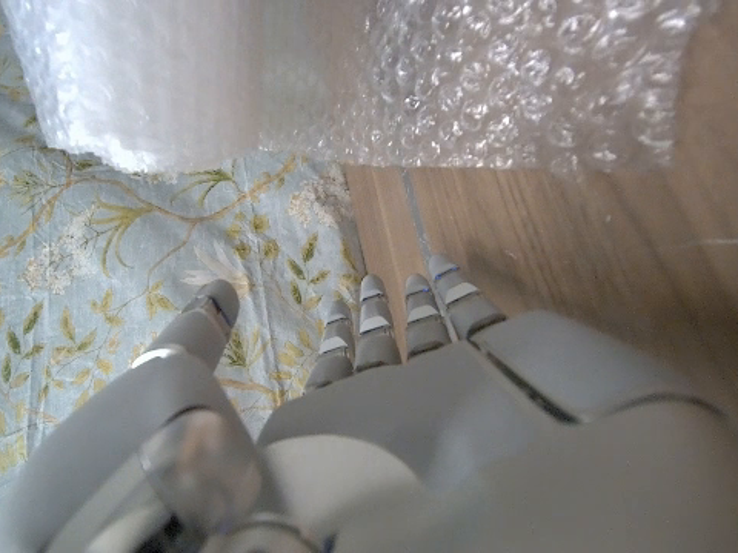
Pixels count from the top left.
Q: Distance from camera to the spot at pixel [19, 123] minus distance to the spot at pixel [571, 264]: what is it? (in centimetres) Just the number.
A: 41.9
Q: Distance from camera to the spot at pixel [248, 407] minus distance to the spot at pixel [498, 281]: what is it? (in centimetres) Just the number.
A: 23.0
Q: Distance from camera to the spot at pixel [495, 157] minus distance to the spot at pixel [537, 424]: what is it? (in centimetres) Just the number.
A: 11.3
Q: what depth is the spot at pixel [623, 160] at
(in centimetres) Just the number.
A: 11.7
Q: What's the length of the vector from the spot at pixel [537, 424] to the spot at pixel [495, 157]? (in centimetres) Just the number.
A: 13.9
